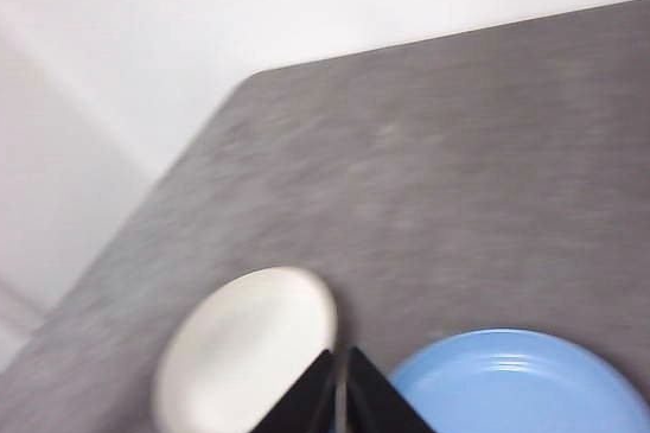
The blue plate at (543, 414) lies ahead of the gripper tips, along the gripper axis, by 0.201 m.
The blue plate at (543, 414) lies to the gripper's right.
As shown by the wrist cam, the gripper reaches the blue plate at (543, 414) in aim by moving down.
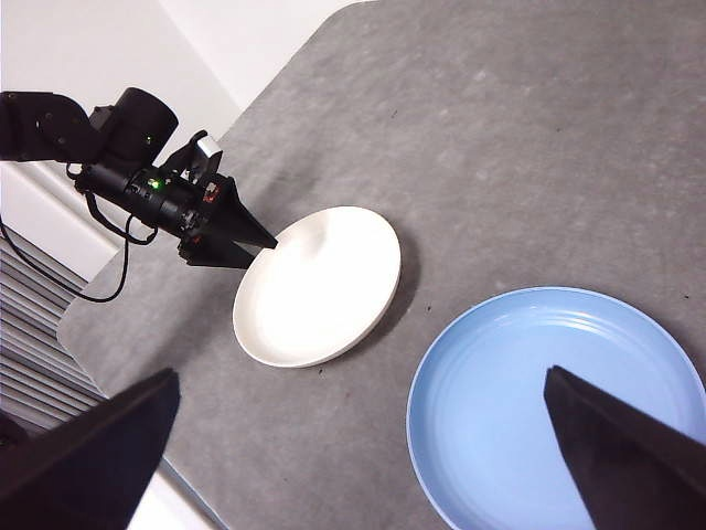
The white plate at (312, 295) lies ahead of the gripper tips, along the gripper axis, by 0.384 m.
The white plate at (312, 295) lies to the gripper's left.
As shown by the wrist cam, the gripper reaches the blue plate at (491, 469) in aim by moving down.
